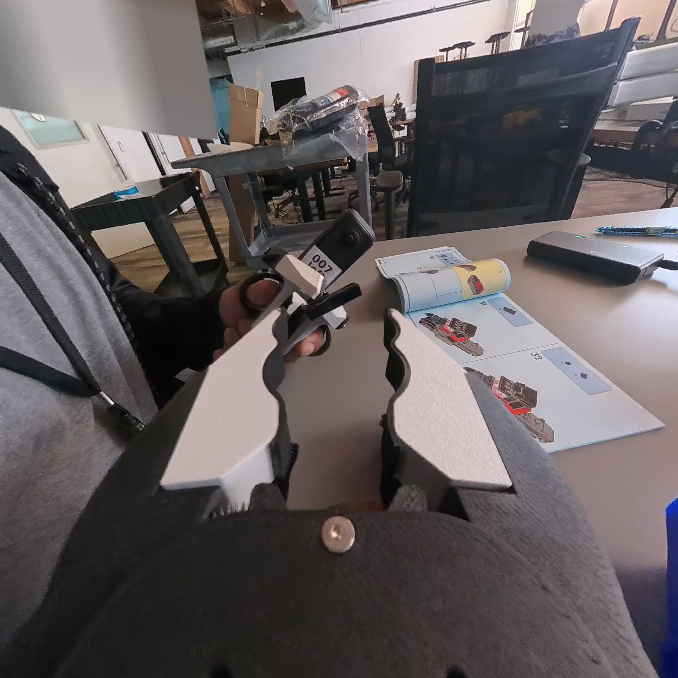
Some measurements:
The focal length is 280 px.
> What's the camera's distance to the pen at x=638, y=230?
41.3 centimetres
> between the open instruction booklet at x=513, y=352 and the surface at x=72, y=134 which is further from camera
the surface at x=72, y=134
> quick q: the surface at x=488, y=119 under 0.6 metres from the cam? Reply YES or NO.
NO
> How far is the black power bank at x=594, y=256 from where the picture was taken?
34.7 centimetres
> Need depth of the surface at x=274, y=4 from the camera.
493.3 centimetres
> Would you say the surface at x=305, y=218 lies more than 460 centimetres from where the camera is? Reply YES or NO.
NO
